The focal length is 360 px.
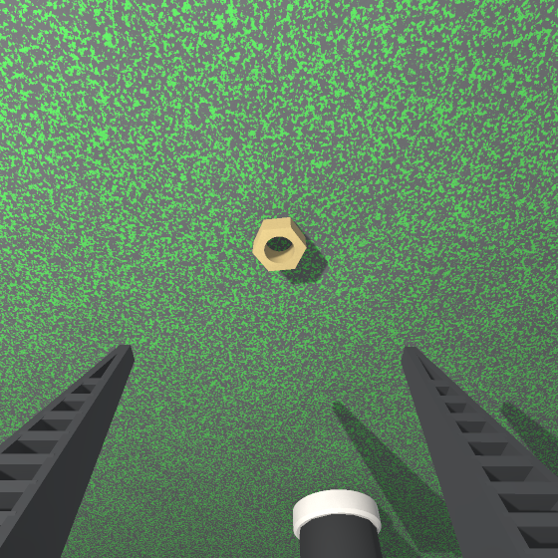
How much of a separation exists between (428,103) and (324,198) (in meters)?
0.065

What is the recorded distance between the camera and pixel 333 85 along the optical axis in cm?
16.5

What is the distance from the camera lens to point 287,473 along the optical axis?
346mm

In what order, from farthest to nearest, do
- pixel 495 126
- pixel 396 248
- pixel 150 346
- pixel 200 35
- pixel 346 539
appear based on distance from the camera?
1. pixel 346 539
2. pixel 150 346
3. pixel 396 248
4. pixel 495 126
5. pixel 200 35

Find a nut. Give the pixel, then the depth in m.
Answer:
[279, 257], 0.207 m

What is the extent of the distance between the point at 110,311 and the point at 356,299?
6.32 inches

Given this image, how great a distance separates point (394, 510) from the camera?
1.265 feet

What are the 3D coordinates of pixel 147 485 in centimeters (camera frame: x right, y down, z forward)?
(-12.9, 20.4, 35.7)

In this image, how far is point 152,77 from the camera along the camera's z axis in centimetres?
16.4

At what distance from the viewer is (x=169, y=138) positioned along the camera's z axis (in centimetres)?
17.8

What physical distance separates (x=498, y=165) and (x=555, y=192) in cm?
3.8

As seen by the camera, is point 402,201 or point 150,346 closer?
point 402,201

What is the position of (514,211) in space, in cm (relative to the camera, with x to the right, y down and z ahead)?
(13.0, -3.7, 19.9)

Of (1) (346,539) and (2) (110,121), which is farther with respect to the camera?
(1) (346,539)

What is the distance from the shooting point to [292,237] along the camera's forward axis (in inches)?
7.59

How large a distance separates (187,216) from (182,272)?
0.037 metres

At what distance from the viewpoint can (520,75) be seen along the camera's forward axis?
16.3 cm

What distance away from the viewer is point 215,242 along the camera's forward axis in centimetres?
21.0
